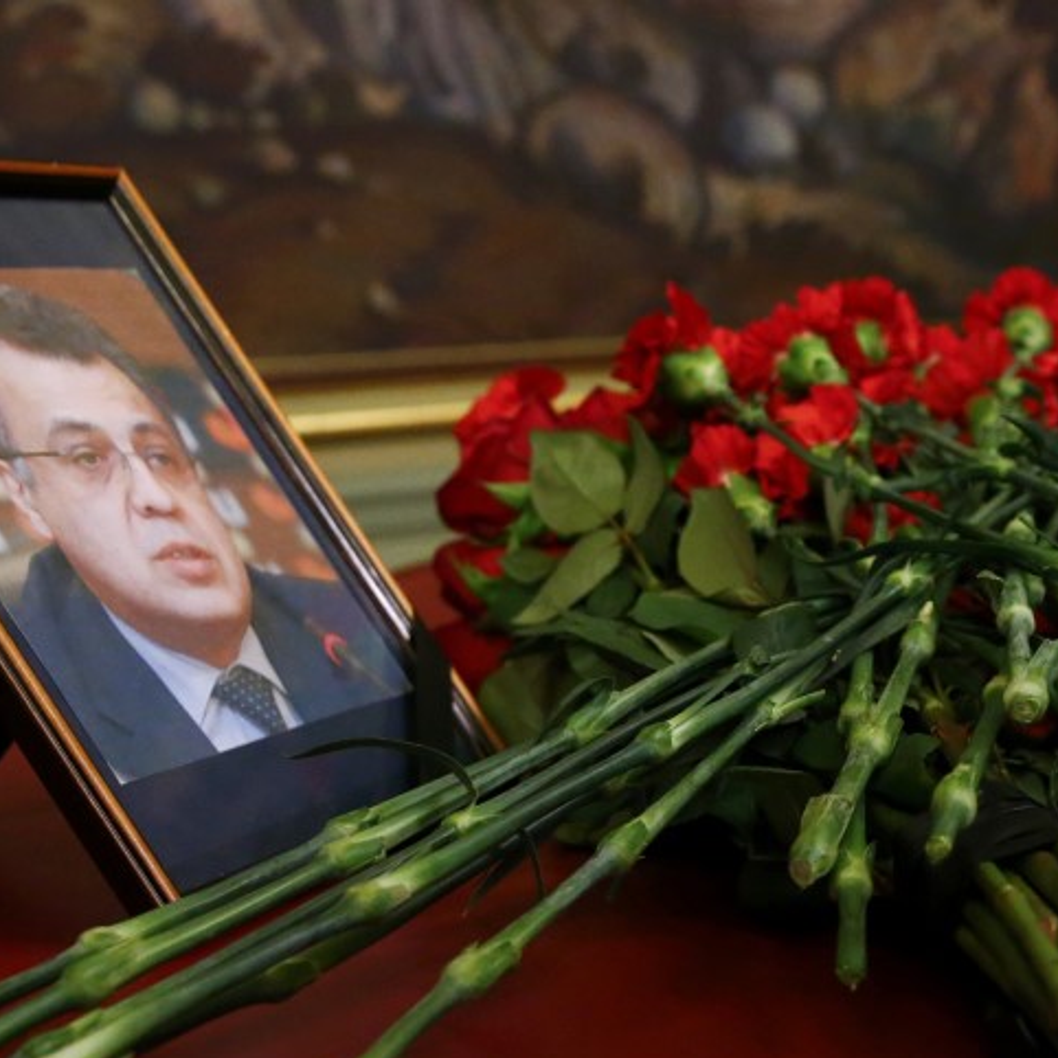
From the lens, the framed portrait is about 87.2 centimeters away.
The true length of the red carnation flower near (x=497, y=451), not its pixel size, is 7.1 centimeters.
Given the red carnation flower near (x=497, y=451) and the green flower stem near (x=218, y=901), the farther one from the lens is the red carnation flower.
